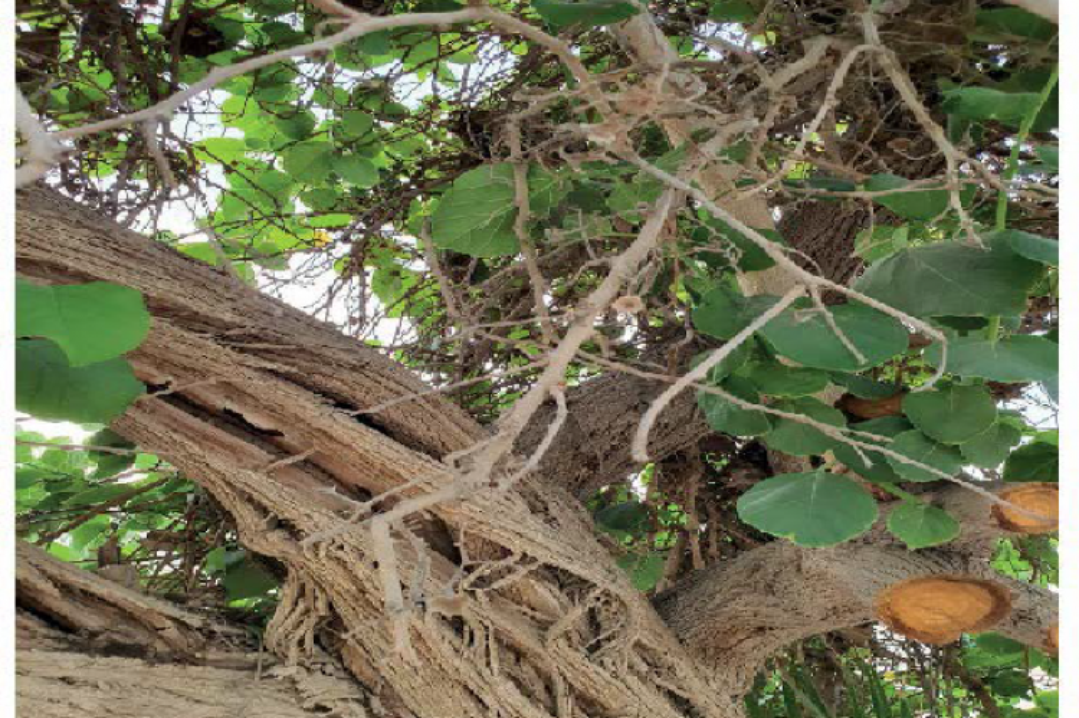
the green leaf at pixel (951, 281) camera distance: 914 mm
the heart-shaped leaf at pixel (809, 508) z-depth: 975 mm
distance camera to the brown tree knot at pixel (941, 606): 1128 mm
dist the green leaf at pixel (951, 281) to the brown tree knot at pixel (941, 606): 322 mm
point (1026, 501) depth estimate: 1022 mm
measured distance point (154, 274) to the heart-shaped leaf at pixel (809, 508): 478 mm
